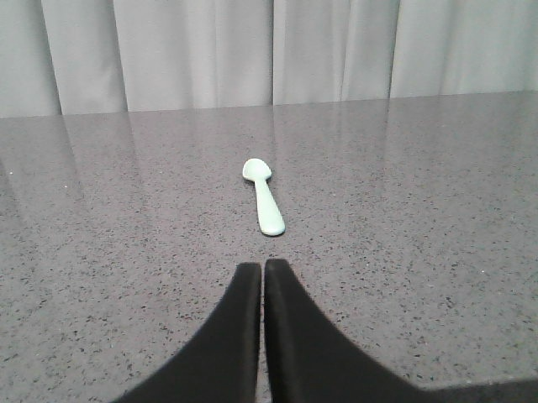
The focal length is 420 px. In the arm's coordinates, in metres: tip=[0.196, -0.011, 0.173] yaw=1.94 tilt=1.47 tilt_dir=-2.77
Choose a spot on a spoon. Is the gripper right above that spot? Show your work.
Spoon: at (256, 171)
Going straight down, the gripper lands: below the image
Gap right in the image ≈ 0.001 m
Gap up in the image ≈ 0.328 m
Image right, in the arm's axes = (cos(yaw), sin(yaw)) = (cos(1.94), sin(1.94)) = (-0.361, 0.933)
Image up, in the arm's axes = (-sin(yaw), cos(yaw)) = (-0.933, -0.361)
Move = gap right * image right + gap up * image up = 0.001 * (-0.361, 0.933) + 0.328 * (-0.933, -0.361) = (-0.306, -0.117) m
New position = tip + move = (0.196, -0.011) + (-0.306, -0.117) = (-0.110, -0.128) m
Length of the move = sqrt((-0.306)^2 + (-0.117)^2) = 0.328 m
Lined up (within 0.02 m)? 0.328 >= 0.02, so no
